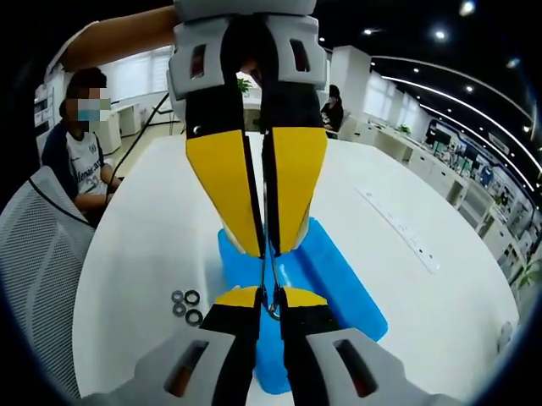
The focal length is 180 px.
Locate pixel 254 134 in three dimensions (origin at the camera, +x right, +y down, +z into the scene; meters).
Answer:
(-0.073, -0.284, 0.662)

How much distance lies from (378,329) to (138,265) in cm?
27.8

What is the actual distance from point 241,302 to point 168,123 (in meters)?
4.719

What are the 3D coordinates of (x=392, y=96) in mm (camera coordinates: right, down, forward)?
(3640, -3395, 3767)

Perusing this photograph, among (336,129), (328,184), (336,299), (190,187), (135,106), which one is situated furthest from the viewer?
(135,106)

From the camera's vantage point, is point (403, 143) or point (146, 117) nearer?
point (403, 143)

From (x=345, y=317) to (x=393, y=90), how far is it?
20.365ft

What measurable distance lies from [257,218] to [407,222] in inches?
17.14

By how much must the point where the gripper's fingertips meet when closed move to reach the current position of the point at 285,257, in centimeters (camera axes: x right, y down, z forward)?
(1.3, 0.5, 10.4)

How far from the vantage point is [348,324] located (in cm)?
15.4

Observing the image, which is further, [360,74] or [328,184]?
[360,74]

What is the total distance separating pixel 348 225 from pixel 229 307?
27.8 centimetres

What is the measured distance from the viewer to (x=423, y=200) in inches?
18.35

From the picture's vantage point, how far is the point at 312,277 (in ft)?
0.680

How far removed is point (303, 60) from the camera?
0.060 metres

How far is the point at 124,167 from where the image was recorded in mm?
1763

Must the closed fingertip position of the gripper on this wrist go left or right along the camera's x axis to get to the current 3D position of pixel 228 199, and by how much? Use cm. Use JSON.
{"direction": "left", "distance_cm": 1.9}

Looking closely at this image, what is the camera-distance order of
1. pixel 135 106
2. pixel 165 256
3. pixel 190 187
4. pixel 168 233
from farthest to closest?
pixel 135 106
pixel 190 187
pixel 168 233
pixel 165 256

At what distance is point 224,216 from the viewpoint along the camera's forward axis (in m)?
0.059

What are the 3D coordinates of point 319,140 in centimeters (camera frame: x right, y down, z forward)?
(1.7, -2.4, 6.0)

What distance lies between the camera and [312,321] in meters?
0.066

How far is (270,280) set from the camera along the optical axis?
198 millimetres

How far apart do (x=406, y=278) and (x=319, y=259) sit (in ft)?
0.558

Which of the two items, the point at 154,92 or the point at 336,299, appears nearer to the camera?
the point at 336,299

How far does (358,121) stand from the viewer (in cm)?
296.2

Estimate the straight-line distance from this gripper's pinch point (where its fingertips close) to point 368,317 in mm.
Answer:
99

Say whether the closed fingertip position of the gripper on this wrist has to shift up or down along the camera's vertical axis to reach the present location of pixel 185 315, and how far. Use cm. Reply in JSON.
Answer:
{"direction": "down", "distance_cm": 5.2}
